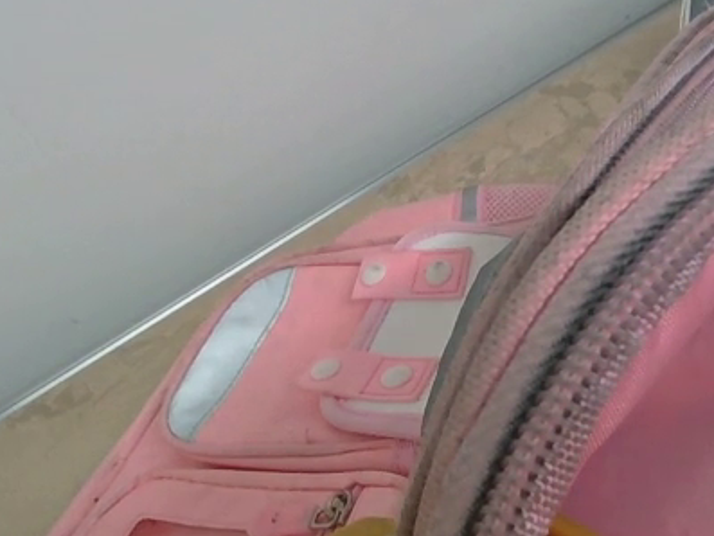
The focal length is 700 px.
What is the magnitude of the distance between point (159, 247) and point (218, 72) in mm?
139

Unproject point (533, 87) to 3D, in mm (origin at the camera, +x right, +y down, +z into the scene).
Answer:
(153, -157, 599)

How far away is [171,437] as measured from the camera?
31.2cm

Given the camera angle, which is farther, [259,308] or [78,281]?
[78,281]

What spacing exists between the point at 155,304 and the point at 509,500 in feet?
1.76

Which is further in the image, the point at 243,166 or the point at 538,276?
the point at 243,166

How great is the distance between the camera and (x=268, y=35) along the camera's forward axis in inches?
20.84

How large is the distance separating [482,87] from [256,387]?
43.9 cm

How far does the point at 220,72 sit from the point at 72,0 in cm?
10.5

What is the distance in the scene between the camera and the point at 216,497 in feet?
0.92

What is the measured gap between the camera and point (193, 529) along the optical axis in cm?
27.7

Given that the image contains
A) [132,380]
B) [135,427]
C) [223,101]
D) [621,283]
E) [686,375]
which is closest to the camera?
[621,283]

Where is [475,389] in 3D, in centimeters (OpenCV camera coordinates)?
(1.2, 1.2, 6.9)

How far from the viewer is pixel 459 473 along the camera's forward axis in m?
0.07

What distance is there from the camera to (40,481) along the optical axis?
412 millimetres

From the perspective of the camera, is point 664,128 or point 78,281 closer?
point 664,128

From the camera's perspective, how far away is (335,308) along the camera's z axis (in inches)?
13.57

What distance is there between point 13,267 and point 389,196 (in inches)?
10.45

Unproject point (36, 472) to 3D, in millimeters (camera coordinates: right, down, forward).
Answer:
(-182, 117, 418)

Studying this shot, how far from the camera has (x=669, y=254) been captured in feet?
0.21

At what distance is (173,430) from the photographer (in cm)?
31.5

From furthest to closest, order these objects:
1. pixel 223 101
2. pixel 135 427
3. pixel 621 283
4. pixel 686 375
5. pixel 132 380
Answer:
pixel 223 101 > pixel 132 380 > pixel 135 427 > pixel 686 375 > pixel 621 283

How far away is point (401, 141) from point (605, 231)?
0.58m
